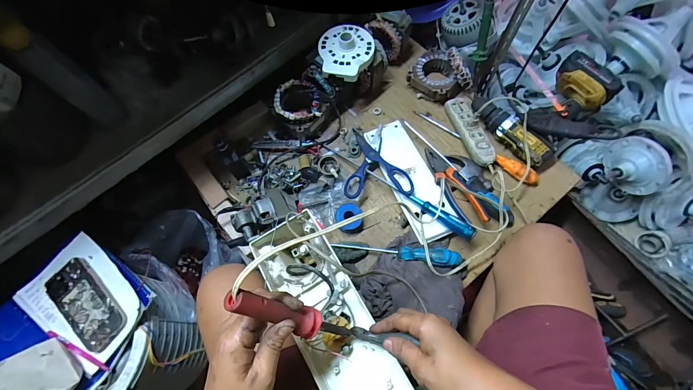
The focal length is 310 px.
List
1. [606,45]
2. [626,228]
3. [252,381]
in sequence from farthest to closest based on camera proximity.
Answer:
[626,228], [606,45], [252,381]

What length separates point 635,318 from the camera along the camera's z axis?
719 mm

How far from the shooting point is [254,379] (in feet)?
0.860

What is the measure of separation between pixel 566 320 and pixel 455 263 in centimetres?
17.4

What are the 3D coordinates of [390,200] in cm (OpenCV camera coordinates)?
(9.1, 1.1, 64.8)

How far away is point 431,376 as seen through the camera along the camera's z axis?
28.5 centimetres

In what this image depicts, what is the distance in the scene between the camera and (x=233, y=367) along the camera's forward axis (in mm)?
260

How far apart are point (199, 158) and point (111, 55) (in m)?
0.243

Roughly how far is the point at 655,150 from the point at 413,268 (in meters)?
0.526

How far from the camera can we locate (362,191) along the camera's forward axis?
0.629 meters

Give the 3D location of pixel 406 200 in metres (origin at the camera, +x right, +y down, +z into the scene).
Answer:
(0.120, 0.011, 0.619)

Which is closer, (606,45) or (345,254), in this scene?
(345,254)

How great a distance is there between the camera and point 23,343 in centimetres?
55.0

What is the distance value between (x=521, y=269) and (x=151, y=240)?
770 mm

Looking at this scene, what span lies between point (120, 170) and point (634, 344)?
121.1 centimetres

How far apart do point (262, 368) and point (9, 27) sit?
0.628 m

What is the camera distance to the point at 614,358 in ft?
2.455

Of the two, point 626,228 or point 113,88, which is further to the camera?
point 626,228

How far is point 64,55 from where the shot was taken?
532 millimetres

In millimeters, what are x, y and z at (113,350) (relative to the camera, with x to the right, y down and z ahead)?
(-419, 279, 560)

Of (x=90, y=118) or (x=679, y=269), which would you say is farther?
(x=679, y=269)

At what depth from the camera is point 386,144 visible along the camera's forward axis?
0.686 metres

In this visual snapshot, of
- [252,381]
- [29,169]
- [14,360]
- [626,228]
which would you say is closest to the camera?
[252,381]
